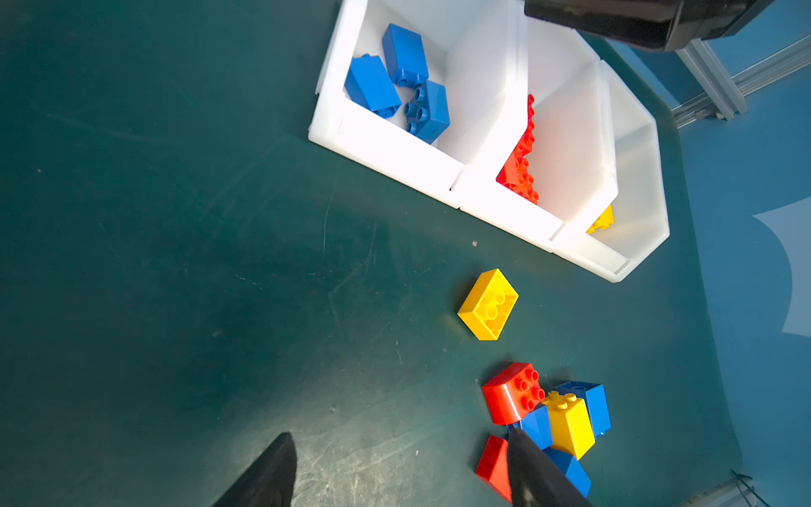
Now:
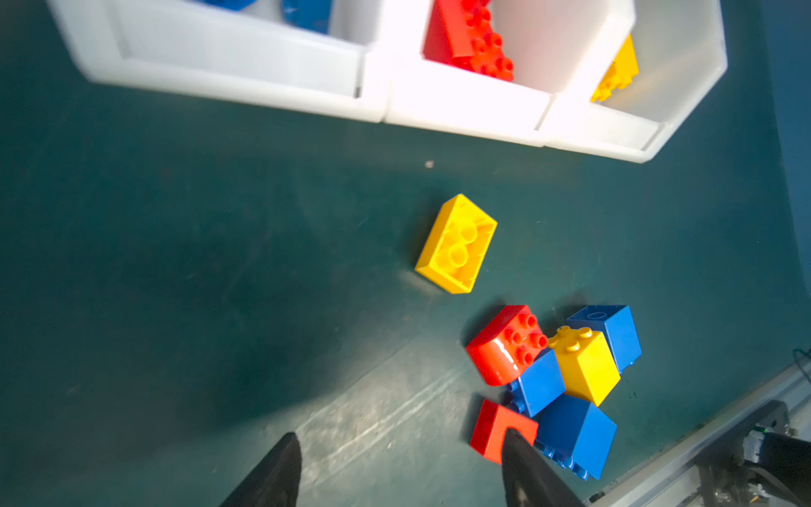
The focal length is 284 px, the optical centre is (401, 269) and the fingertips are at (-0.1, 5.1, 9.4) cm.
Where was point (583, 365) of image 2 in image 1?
[569, 421]
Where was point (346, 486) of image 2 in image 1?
[380, 478]
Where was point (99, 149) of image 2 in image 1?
[282, 175]
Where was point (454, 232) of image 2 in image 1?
[490, 293]
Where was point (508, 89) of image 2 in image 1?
[539, 210]
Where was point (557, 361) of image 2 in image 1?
[548, 416]
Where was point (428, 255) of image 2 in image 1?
[471, 305]
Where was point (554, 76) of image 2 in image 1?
[565, 210]
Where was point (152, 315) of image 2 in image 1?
[282, 293]
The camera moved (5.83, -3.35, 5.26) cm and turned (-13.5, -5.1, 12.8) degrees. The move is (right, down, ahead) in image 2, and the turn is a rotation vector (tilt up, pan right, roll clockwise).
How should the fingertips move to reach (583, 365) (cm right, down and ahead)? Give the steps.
Same point in image 1: (569, 421)
Lens distortion: small, but non-square pixels can throw off triangulation
Estimated depth ~ 19.4 cm
Right of the camera ~ 12.4 cm
Down from the camera ~ 6.1 cm
Offset = (right, down, depth) - fingertips = (12.4, 6.1, 19.4) - (-0.1, 5.1, 9.4) = (12.5, 1.0, 10.0) cm
If I closed now, would that point be between the fingertips? no
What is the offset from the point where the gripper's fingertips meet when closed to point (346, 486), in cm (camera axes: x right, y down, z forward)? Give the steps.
Same point in image 1: (380, 478)
Lens distortion: small
Corrected for the turn = (380, 478) rotated by (13.5, 5.1, -12.8) degrees = (440, 387)
Shift in y = 387 - 486 = -99 px
Pixels from centre = 387 - 269 = 118 px
Depth = (focal length * move down - pixels from centre * move ahead) / shift = (284 * (-3.35) - 118 * 5.26) / (-99) = (-951.4 - 620.68) / (-99) = -1572.08 / (-99) = 15.9 cm
Right of the camera ~ -3.1 cm
Down from the camera ~ 11.3 cm
Offset = (right, down, depth) - fingertips = (-3.1, 11.3, 15.9) - (-0.1, 5.1, 9.4) = (-3.0, 6.2, 6.5) cm
If I closed now, would that point be between the fingertips? no
